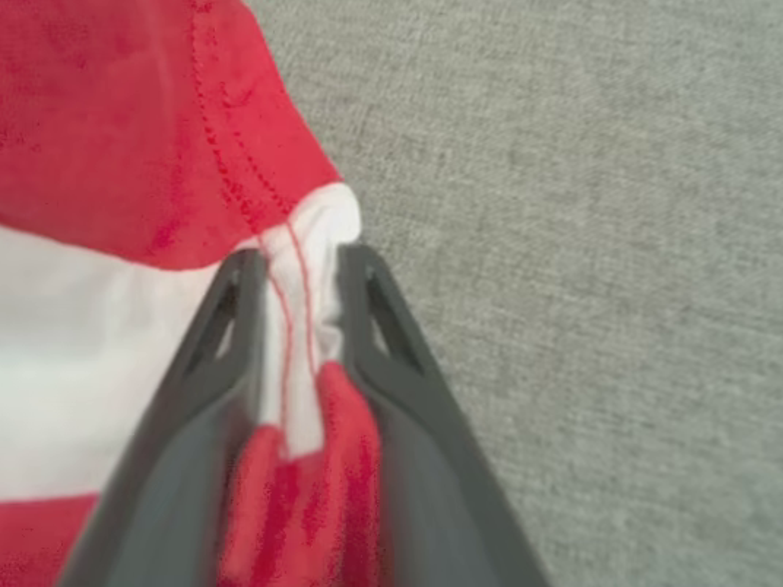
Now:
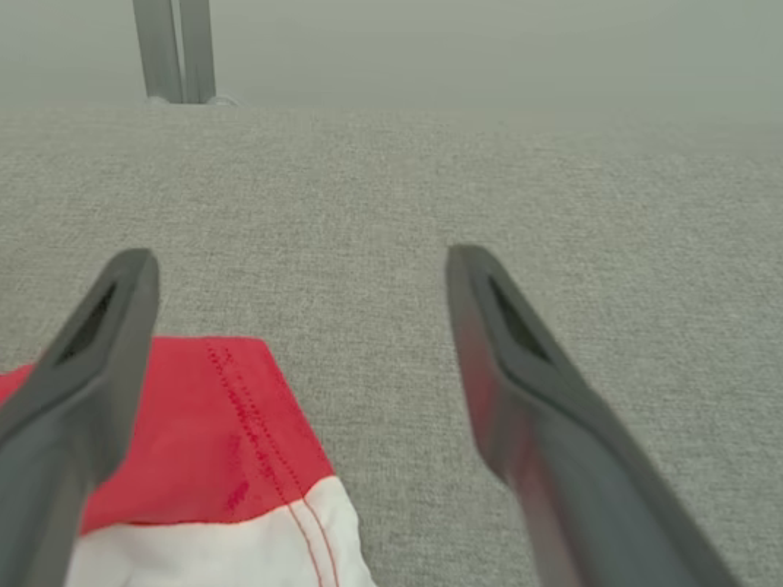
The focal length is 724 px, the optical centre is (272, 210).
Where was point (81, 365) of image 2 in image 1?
on the gripper
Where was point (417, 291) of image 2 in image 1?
out of view
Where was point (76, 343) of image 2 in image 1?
on the gripper
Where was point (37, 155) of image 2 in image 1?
out of view
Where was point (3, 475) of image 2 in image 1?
on the gripper
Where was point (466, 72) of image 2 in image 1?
out of view
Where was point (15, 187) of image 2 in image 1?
out of view
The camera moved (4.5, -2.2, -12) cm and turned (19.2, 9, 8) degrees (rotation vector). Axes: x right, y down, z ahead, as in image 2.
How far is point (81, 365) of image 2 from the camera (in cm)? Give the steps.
In image 1: it moves with the camera, so can't triangulate
Depth ~ 8.5 cm
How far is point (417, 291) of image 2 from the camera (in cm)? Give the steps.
In image 1: out of view, so can't triangulate
Depth ~ 28.1 cm
